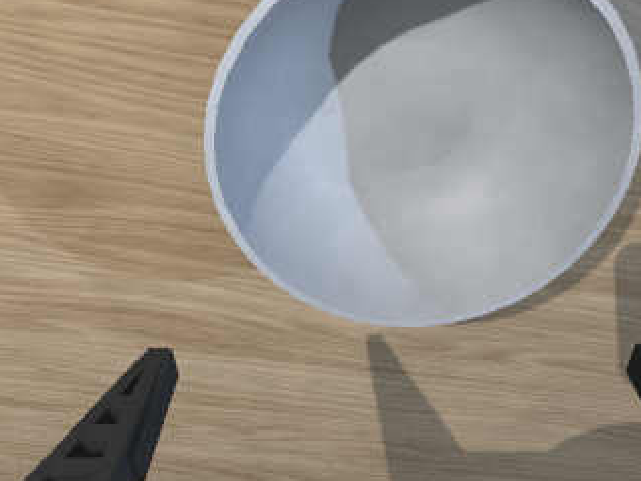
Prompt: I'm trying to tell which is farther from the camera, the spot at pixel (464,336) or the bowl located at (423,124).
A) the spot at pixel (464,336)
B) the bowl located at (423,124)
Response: A) the spot at pixel (464,336)

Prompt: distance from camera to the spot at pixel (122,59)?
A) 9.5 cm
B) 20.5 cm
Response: B) 20.5 cm

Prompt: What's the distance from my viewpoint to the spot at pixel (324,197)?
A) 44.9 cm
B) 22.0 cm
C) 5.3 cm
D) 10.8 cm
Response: B) 22.0 cm

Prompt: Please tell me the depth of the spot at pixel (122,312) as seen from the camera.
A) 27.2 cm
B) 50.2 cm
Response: A) 27.2 cm

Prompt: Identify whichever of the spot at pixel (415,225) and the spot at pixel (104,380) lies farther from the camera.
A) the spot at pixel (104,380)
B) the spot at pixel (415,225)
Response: A) the spot at pixel (104,380)

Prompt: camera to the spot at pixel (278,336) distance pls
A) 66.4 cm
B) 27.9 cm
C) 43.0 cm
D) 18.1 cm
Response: B) 27.9 cm

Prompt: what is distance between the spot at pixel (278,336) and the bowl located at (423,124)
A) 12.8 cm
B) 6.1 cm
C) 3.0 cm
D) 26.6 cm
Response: A) 12.8 cm

